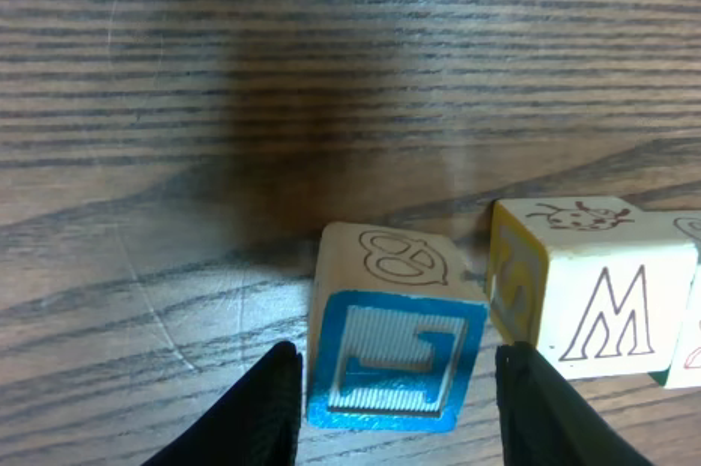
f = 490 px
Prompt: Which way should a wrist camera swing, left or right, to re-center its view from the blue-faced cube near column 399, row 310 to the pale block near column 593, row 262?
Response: right

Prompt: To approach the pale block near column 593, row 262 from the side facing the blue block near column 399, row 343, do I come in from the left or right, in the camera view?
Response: left

